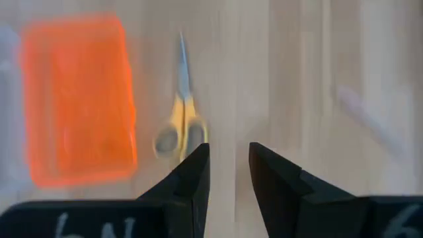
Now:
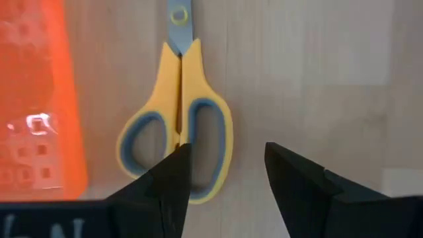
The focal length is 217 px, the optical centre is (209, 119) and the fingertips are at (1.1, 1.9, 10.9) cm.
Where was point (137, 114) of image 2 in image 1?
[163, 125]
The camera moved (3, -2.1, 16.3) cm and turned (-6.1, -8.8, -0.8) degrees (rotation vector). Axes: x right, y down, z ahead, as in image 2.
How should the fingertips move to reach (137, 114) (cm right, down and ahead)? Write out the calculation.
Match in image 1: (163, 125)
Lens distortion: small
Corrected for the turn = (163, 125) rotated by (6.1, 8.8, 0.8) degrees = (197, 102)
Parallax in x = 197 − 137 = 60 px
Pixels from centre = 197 − 209 = -12 px
Depth = (focal length × move right − pixels from centre × move ahead) / parallax = (217 × 3 − (-12) × 16.3) / 60 = (651 − (-195.6)) / 60 = 846.6 / 60 = 14.1 cm
Right of the camera = (x − centre x) × depth / focal length = (137 − 209) × 14.1 / 217 = -4.7 cm
Down from the camera = (y − centre y) × depth / focal length = (114 − 119) × 14.1 / 217 = -0.3 cm
From the fingertips = (right, down, depth) − fingertips = (-4.7, -0.3, 14.1) − (1.1, 1.9, 10.9) = (-5.8, -2.2, 3.2) cm
Between the fingers? no
